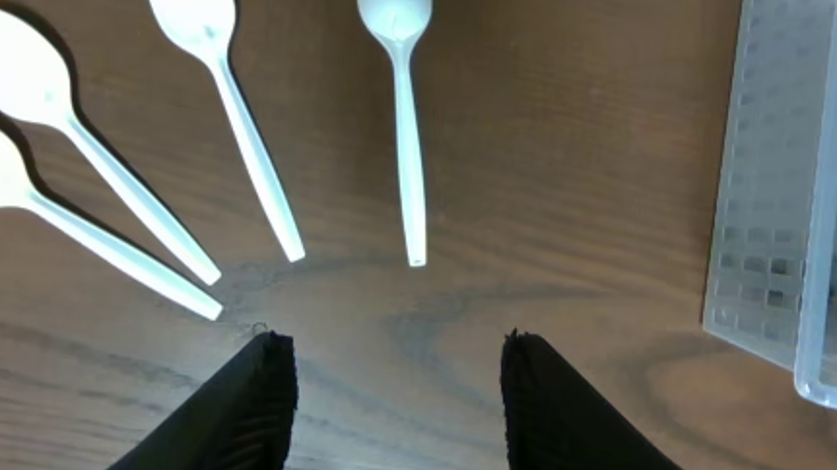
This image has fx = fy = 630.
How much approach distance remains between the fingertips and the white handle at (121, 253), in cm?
About 17.0 centimetres along the axis.
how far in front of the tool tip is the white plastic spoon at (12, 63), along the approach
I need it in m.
0.209 metres forward.
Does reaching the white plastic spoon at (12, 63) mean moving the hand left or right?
Pretty sure it's left.
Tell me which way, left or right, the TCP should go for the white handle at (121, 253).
It's left for the white handle at (121, 253).
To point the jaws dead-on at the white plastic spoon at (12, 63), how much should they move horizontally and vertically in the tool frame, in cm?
You'd move 17.7 centimetres left and 2.3 centimetres down.
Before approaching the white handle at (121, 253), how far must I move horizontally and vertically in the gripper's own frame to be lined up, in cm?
The gripper should go 12.6 centimetres left and 10.2 centimetres down.
